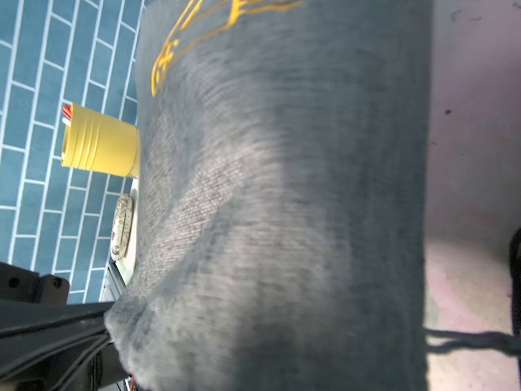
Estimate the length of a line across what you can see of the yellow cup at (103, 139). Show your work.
Real size ≈ 10.5 cm
Opposite edges: (98, 171), (108, 116)
Size in the image = √((108 − 98)² + (171 − 116)²) = 56 px
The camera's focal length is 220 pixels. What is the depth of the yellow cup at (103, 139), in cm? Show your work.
Distance = focal length × real size ÷ size in the image = 220 × 10.5 ÷ 56 = 41.2 cm
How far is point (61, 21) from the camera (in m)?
0.481
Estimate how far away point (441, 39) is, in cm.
15.6
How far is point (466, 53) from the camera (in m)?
0.145
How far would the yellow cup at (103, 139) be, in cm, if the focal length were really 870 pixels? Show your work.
Distance = focal length × real size ÷ size in the image = 870 × 10.5 ÷ 56 = 163.1 cm
